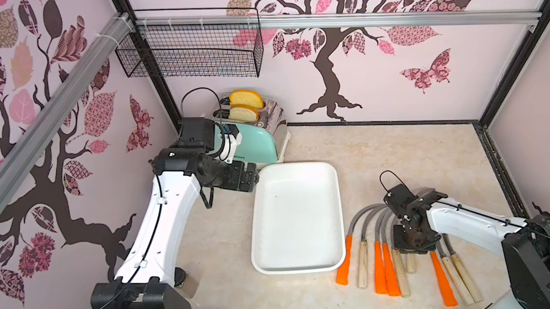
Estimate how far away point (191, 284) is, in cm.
85.5
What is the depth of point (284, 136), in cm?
115.3
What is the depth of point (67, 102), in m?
0.68
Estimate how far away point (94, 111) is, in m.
0.81
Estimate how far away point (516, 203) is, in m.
1.06
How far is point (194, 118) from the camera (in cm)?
61.8
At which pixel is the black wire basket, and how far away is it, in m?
(177, 57), 1.078 m
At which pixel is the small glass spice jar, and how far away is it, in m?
(182, 280), 0.774 m
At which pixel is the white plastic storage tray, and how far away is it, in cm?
(298, 228), 94.1 cm
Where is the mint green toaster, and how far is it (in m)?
(258, 145), 1.003 m
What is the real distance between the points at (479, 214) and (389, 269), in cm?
37.9
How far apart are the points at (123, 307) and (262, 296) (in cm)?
44.3
